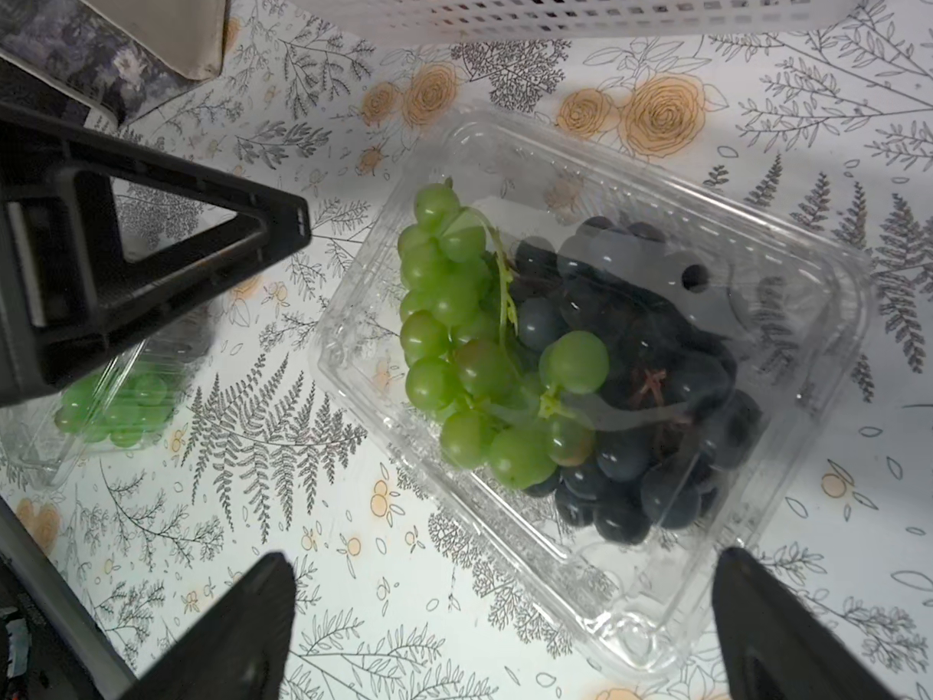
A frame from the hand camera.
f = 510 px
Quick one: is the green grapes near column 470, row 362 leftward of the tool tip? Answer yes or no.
Yes

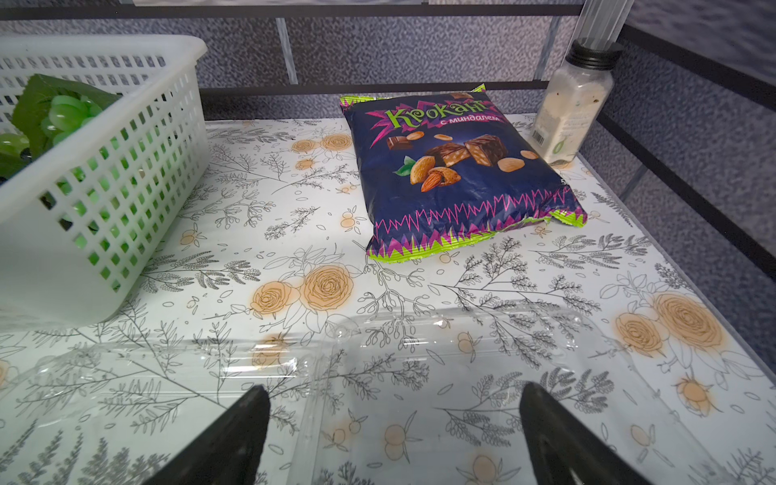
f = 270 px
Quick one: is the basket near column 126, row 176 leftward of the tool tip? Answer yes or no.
Yes

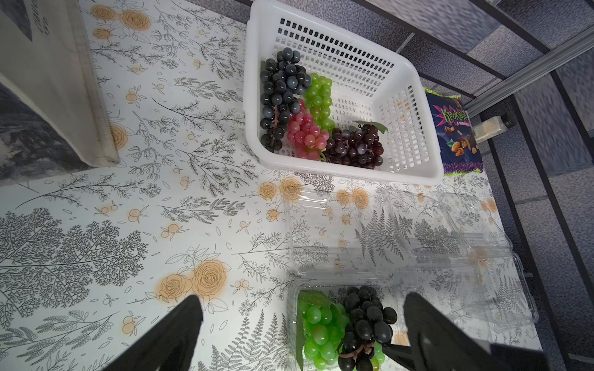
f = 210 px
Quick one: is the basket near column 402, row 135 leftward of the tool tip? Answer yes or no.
No

